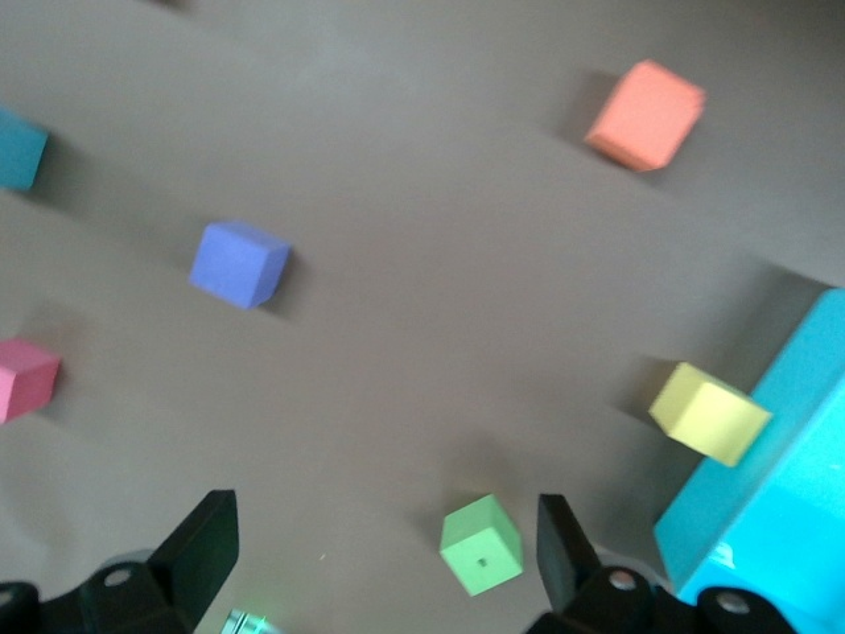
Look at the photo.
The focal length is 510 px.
Query: right or left: where does the blue block located at (21, 139) have to go to get to the resting block located at (239, 264)? Answer in JSON.
Result: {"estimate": "right"}
Query: Is a finger opening of 20 centimeters wide enough for the resting block located at (239, 264)? Answer in JSON.
Result: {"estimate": true}
Query: In the image, is the resting block located at (239, 264) down or up with respect to the blue block located at (21, 139)? Answer in JSON.
Result: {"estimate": "down"}
